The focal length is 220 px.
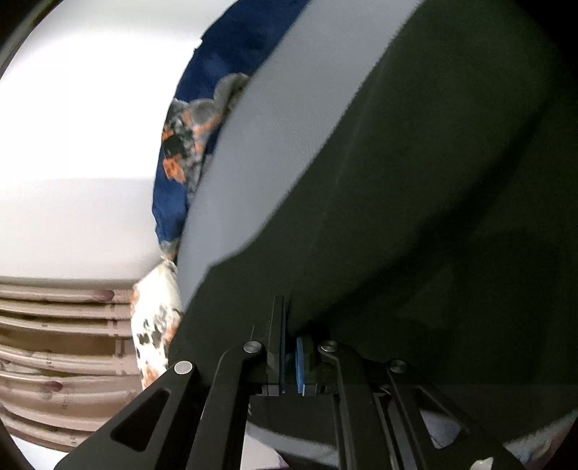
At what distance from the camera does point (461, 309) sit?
3.92 inches

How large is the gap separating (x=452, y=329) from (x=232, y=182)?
34.9cm

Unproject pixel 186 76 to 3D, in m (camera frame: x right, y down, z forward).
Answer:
(-0.194, -0.323, 0.301)

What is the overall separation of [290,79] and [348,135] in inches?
5.72

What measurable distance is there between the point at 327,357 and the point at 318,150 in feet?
0.594

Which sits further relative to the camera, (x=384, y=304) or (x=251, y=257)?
(x=251, y=257)

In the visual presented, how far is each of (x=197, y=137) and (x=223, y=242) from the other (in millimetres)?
228

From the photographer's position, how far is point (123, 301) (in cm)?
91.4

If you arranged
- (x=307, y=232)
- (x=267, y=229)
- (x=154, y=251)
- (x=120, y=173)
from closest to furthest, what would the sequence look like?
1. (x=307, y=232)
2. (x=267, y=229)
3. (x=120, y=173)
4. (x=154, y=251)

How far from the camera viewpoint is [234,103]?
0.365 metres

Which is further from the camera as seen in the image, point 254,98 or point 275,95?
point 254,98

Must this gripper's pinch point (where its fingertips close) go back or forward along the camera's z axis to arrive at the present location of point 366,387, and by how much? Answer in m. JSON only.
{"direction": "back", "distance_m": 0.074}

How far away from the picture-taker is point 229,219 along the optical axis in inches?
13.85

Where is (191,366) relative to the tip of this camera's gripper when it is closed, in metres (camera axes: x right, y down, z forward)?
(-0.036, 0.008, -0.062)

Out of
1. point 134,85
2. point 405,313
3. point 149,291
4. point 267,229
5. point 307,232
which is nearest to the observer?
point 405,313

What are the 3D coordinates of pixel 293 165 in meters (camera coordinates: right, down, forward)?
(0.007, -0.085, 0.227)

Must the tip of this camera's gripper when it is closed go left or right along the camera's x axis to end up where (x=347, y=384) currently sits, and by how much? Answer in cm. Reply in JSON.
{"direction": "right", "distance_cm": 1.8}

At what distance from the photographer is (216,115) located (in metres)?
0.367

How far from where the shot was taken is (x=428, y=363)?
11.0 centimetres

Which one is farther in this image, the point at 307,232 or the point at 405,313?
the point at 307,232

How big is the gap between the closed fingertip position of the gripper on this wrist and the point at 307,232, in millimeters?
93

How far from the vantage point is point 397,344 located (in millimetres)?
129

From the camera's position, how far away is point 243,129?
0.329m

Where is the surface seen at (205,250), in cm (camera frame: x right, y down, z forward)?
(-17.9, 1.1, 45.8)

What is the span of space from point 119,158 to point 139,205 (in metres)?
0.212

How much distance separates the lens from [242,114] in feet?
1.103

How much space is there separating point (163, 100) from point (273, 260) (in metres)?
0.460
